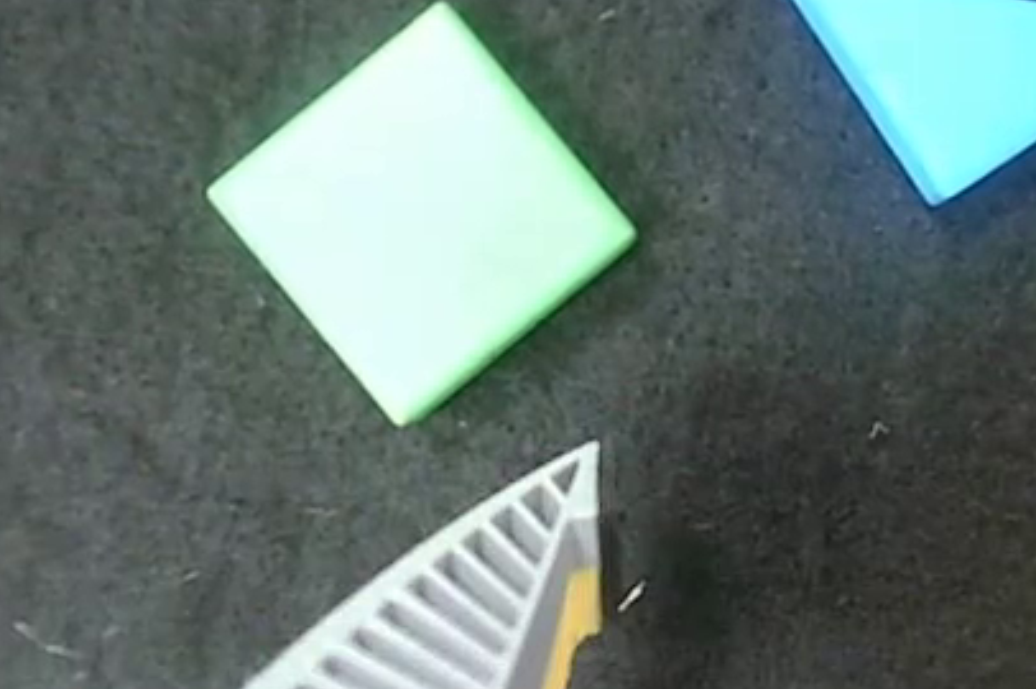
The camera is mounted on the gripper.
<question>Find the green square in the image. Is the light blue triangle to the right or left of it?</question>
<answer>Right.</answer>
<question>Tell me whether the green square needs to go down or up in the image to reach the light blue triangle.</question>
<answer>Up.</answer>
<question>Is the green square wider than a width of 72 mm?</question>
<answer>No.</answer>
